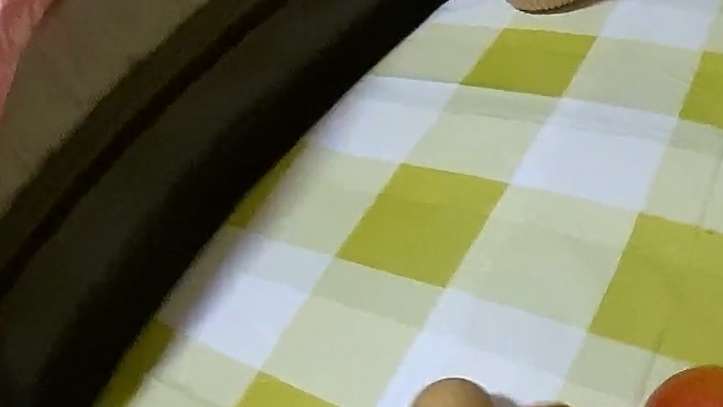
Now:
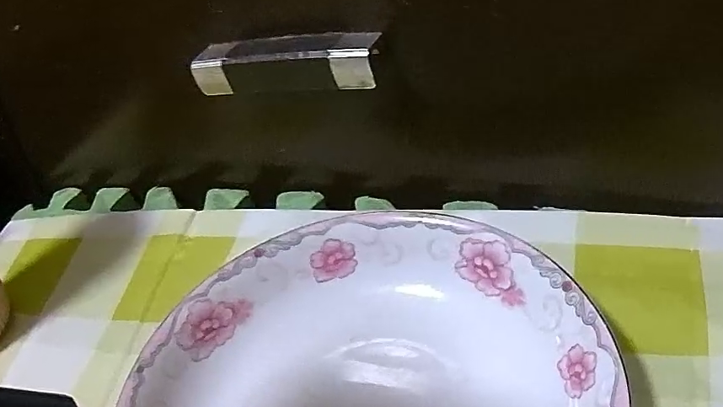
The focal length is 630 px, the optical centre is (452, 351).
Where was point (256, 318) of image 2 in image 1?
out of view
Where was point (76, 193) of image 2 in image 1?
out of view
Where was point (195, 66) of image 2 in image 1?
out of view
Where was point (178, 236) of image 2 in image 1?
out of view
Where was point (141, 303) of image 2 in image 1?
out of view
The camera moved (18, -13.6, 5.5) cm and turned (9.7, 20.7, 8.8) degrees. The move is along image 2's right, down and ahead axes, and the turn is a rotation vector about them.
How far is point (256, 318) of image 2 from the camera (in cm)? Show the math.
Same point in image 1: out of view, so can't triangulate
Estimated depth ≈ 25.1 cm
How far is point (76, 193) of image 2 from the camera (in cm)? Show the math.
Same point in image 1: out of view, so can't triangulate
Estimated depth ≈ 35.1 cm
